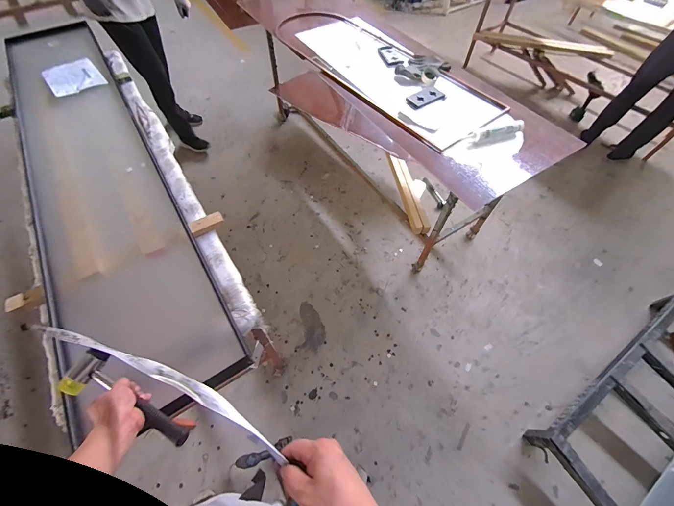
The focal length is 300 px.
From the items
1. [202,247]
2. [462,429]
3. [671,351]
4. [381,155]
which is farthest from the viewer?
[381,155]

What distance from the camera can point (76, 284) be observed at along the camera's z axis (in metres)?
0.862

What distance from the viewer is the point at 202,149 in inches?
95.90

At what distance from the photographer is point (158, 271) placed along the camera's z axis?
927 millimetres

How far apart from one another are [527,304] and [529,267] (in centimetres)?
28.5

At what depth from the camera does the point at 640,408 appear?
1292 mm

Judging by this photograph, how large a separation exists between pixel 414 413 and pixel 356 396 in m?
0.287

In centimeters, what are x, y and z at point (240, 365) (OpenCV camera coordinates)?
(-23.2, 27.1, 71.6)

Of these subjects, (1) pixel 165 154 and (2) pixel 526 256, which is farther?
(2) pixel 526 256

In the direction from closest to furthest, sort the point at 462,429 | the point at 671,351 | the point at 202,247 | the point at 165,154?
the point at 202,247, the point at 165,154, the point at 462,429, the point at 671,351

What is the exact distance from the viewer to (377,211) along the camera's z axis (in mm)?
2145

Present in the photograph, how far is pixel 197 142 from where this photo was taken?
2.461 metres

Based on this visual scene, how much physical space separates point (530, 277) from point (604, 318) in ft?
1.399

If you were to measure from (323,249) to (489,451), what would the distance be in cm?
135.6

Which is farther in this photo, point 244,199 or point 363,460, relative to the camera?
point 244,199

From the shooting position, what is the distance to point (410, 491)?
4.182 ft

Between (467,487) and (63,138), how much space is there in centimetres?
220.3

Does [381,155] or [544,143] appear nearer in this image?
[544,143]

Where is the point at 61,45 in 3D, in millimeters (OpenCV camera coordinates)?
(-1501, -1127, 1615)

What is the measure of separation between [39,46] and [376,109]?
181.4 centimetres

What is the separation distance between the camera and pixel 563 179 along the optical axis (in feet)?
7.096

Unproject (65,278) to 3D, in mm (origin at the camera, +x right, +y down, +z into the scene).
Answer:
(-794, 75, 868)

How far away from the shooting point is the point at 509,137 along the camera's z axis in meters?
1.288
